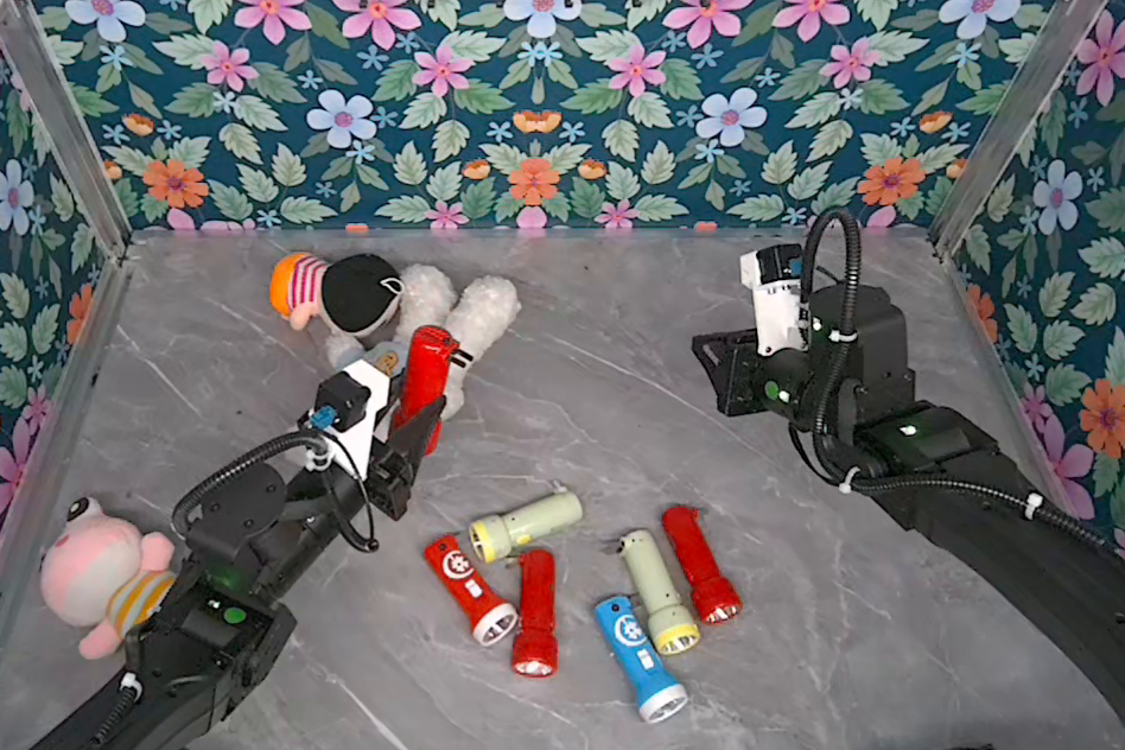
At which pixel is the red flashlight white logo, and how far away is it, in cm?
(494, 623), 85.1 cm
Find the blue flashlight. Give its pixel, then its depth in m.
(661, 699), 0.796 m
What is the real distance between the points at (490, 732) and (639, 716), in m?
0.140
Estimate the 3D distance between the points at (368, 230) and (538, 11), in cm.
41.3
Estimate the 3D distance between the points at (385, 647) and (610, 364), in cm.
43.0
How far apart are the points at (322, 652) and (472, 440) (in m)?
0.285
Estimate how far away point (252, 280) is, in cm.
118.3
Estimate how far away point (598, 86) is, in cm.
107.7
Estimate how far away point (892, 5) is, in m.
1.000
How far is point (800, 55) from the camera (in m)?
1.052
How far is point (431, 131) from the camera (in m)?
1.133
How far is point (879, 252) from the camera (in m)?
1.206
